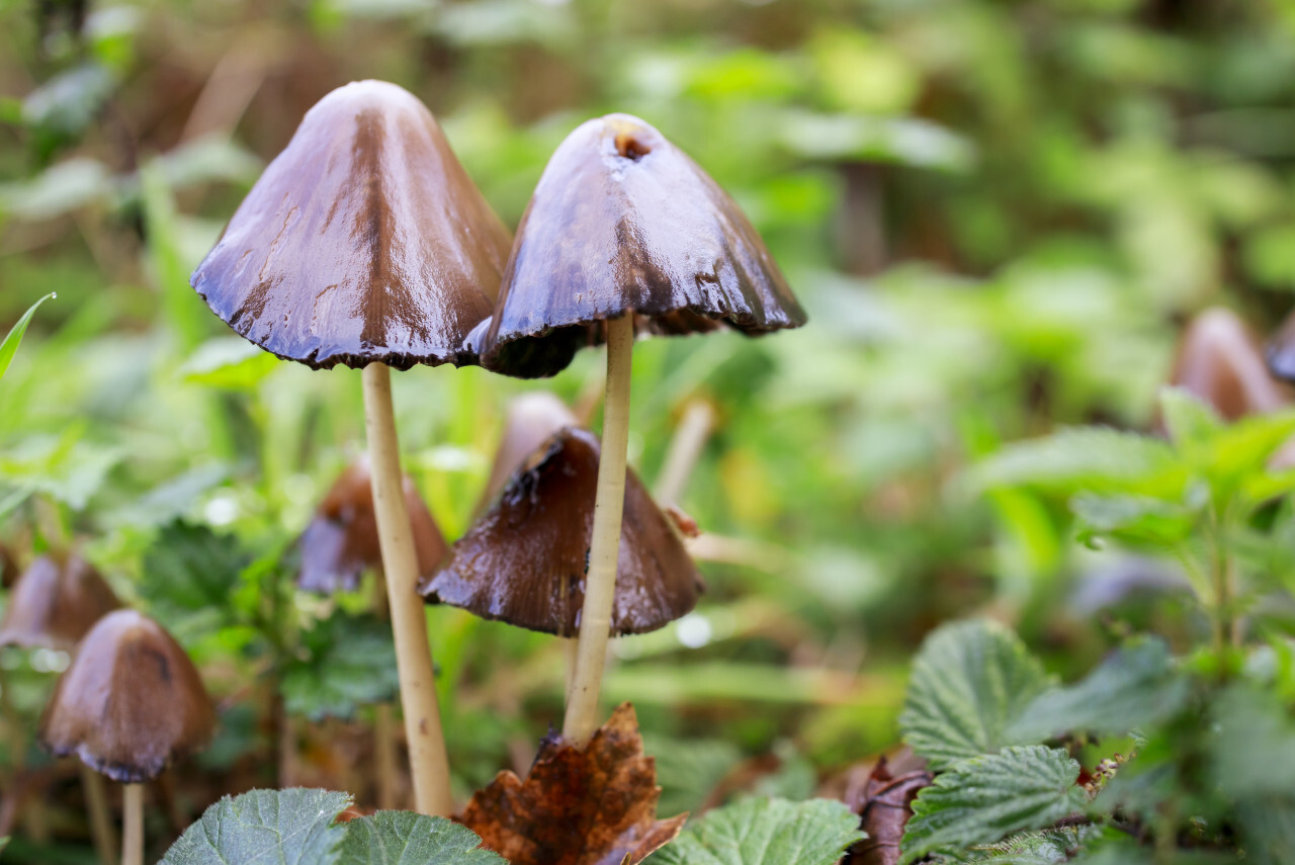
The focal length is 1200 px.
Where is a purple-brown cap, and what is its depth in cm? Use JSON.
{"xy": [627, 254], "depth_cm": 13.3}
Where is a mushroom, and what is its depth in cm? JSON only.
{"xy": [369, 310], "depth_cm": 13.8}
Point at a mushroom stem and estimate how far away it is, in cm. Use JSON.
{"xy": [407, 600], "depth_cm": 16.1}
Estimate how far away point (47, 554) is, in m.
0.182
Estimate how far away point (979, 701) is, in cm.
17.3
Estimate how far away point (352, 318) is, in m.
0.137
